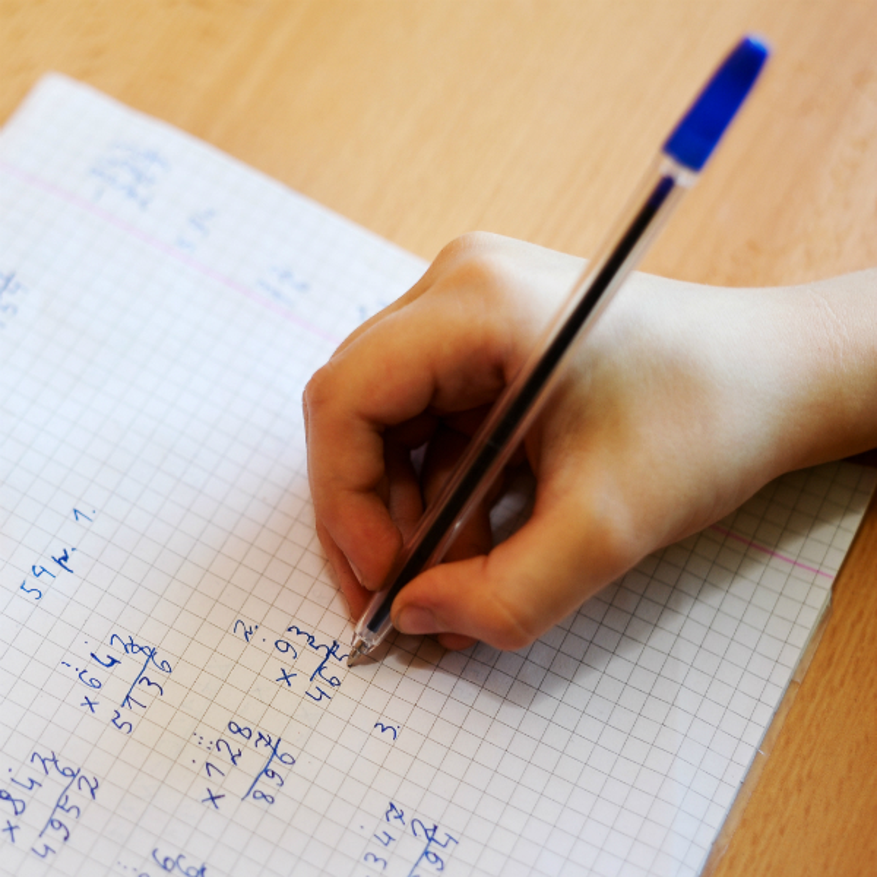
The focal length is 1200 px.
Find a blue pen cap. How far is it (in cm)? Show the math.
Location: (716, 104)
Edge pixels: (678, 161), (759, 40)
Span in pixels = √((759 − 678)² + (161 − 40)²) = 146 px
Actual span ≈ 2.4 cm
Depth = focal length × actual span ÷ span in pixels = 1200 × 2.4 ÷ 146 = 19.7 cm
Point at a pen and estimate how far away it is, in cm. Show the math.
Location: (567, 331)
Edge pixels: (348, 664), (760, 41)
Span in pixels = √((760 − 348)² + (664 − 41)²) = 747 px
Actual span ≈ 13.4 cm
Depth = focal length × actual span ÷ span in pixels = 1200 × 13.4 ÷ 747 = 21.5 cm
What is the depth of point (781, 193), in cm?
30.5
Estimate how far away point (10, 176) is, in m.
0.293
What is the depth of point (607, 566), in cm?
22.7
